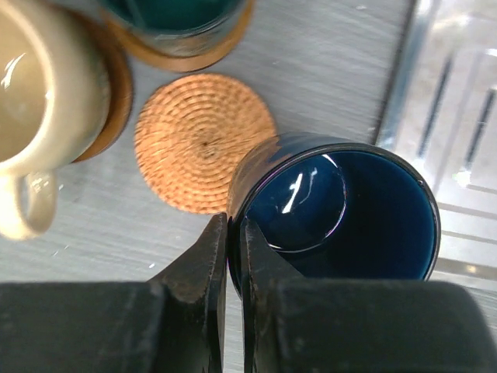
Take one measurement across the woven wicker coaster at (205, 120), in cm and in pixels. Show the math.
True size ≈ 10.6 cm
Edges: (158, 196), (236, 80)
Apparent size = √((236 − 158)² + (196 − 80)²) = 140 px
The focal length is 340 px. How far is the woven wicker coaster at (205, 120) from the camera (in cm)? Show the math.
Depth = focal length × true size ÷ apparent size = 340 × 10.6 ÷ 140 = 25.7 cm
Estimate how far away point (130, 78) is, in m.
0.241
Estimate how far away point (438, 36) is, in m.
0.255
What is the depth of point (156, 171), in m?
0.259
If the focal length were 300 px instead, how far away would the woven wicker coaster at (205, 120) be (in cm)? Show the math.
Depth = focal length × true size ÷ apparent size = 300 × 10.6 ÷ 140 = 22.7 cm
